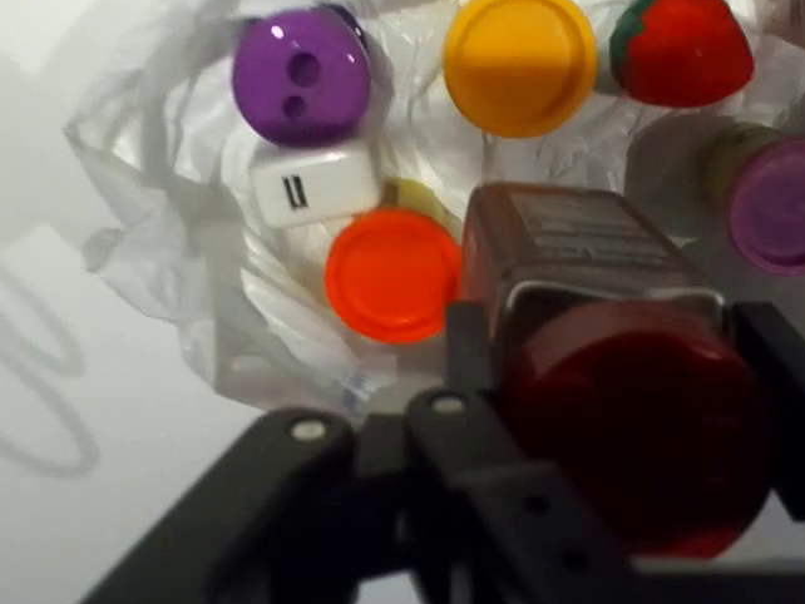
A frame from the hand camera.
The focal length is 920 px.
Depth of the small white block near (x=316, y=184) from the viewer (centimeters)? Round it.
32 cm

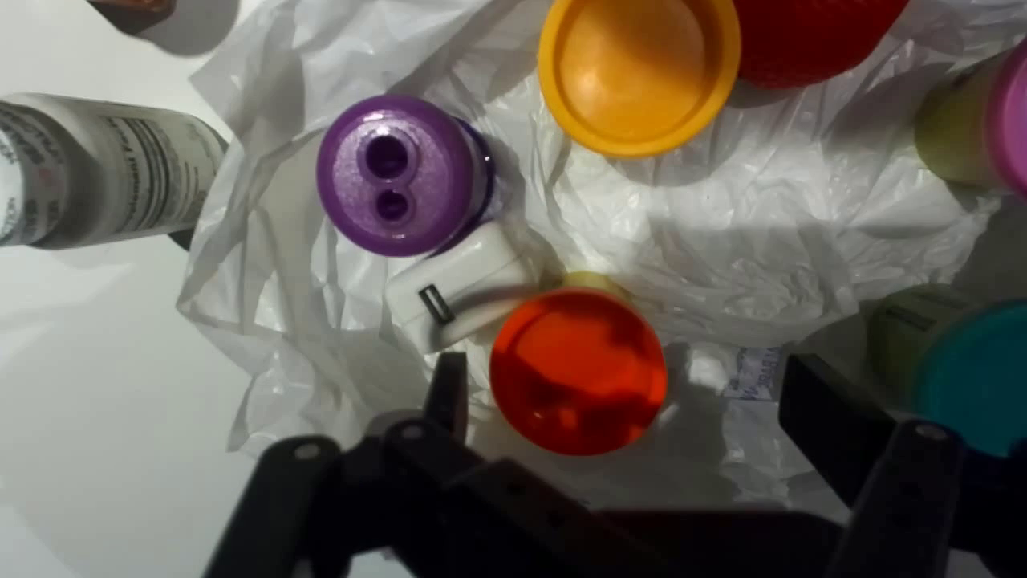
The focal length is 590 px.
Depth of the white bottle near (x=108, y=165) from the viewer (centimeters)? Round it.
17 cm

